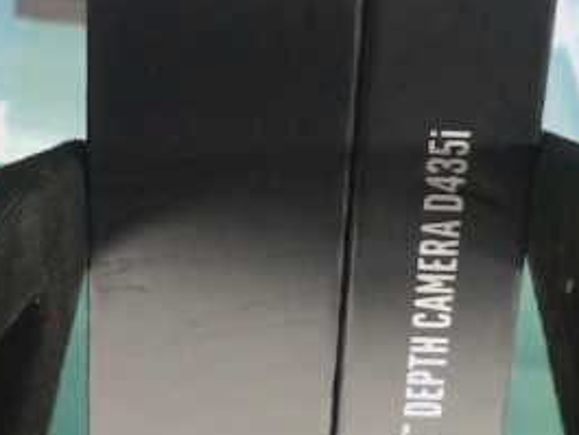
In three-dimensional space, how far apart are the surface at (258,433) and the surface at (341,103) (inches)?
About 1.5 inches
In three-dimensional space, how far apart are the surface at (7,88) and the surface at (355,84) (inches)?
About 9.9 inches
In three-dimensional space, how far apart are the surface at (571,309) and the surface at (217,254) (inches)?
About 1.5 inches
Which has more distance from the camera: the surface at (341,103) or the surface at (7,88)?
The surface at (7,88)
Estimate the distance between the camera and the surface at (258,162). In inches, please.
About 5.9 inches
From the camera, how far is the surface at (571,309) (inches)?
About 5.3 inches
